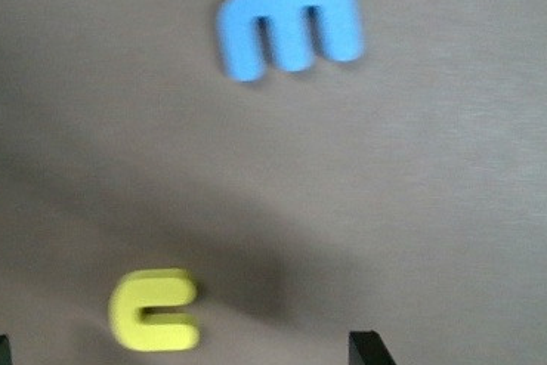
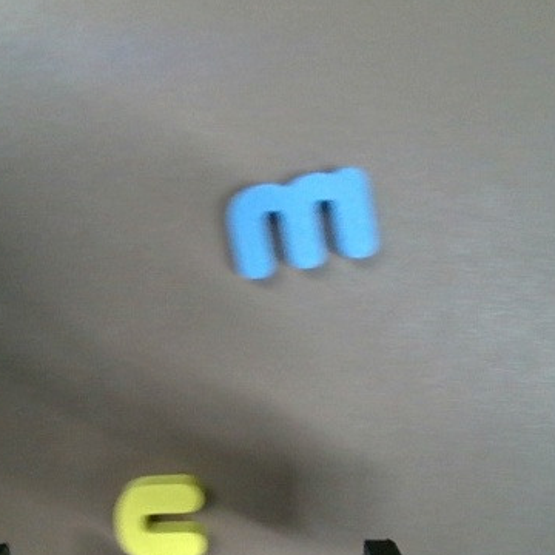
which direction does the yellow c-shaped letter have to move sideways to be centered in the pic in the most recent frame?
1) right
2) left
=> 1
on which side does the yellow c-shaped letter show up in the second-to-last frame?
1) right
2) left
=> 2
